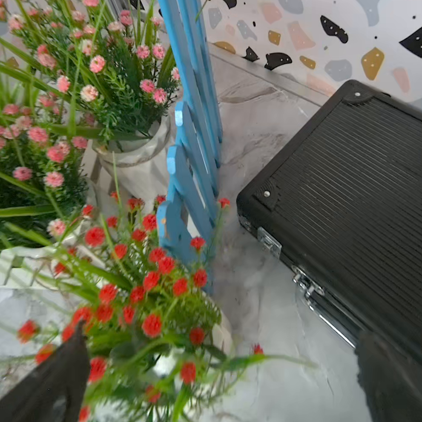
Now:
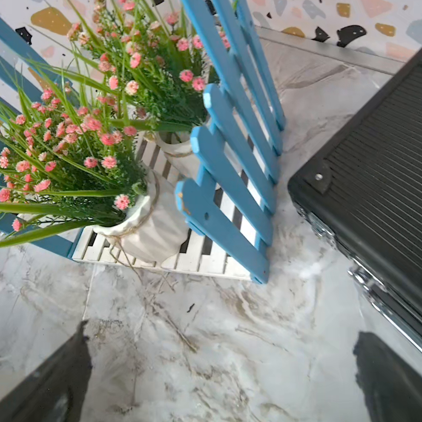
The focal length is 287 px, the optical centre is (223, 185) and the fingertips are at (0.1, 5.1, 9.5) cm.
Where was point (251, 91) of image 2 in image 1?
[204, 107]
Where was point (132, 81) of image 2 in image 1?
[89, 86]
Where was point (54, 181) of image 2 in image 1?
out of view
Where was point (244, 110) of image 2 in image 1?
[201, 126]
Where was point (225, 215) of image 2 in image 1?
[190, 234]
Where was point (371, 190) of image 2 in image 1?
[311, 207]
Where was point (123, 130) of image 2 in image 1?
[72, 141]
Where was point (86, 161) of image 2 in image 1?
[16, 172]
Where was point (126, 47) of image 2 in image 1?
[79, 44]
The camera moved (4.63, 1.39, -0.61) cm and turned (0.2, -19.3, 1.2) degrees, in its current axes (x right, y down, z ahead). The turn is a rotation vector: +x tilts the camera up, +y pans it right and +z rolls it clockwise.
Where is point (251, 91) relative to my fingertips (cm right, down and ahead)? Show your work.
In image 1: (204, 107)
Lens distortion: small
Corrected for the turn = (204, 107) rotated by (-0.2, 19.3, -1.2) degrees = (301, 105)
Shift in x = 301 - 251 = 50 px
Pixels from centre = 301 - 223 = 78 px
Depth = (focal length · move right - pixels from centre · move ahead) / shift = (287 · 4.63 - 78 · (-0.61)) / 50 = (1328.81 - (-47.58)) / 50 = 1376.39 / 50 = 27.5 cm
Right of the camera ≈ 2.7 cm
Down from the camera ≈ -8.5 cm
Offset = (right, down, depth) - fingertips = (2.7, -8.5, 27.5) - (0.1, 5.1, 9.5) = (2.6, -13.6, 18.0) cm
Between the fingers? no
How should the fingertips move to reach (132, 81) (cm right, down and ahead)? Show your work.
In image 1: (89, 86)
Lens distortion: small
Corrected for the turn = (89, 86) rotated by (-0.2, 19.3, -1.2) degrees = (193, 98)
Shift in x = 193 - 132 = 61 px
Pixels from centre = 193 - 223 = -30 px
Depth = (focal length · move right - pixels from centre · move ahead) / shift = (287 · 4.63 - (-30) · (-0.61)) / 61 = (1328.81 - 18.3) / 61 = 1310.51 / 61 = 21.5 cm
Right of the camera ≈ -6.8 cm
Down from the camera ≈ -7.2 cm
Offset = (right, down, depth) - fingertips = (-6.8, -7.2, 21.5) - (0.1, 5.1, 9.5) = (-6.9, -12.3, 12.0) cm
Between the fingers? no
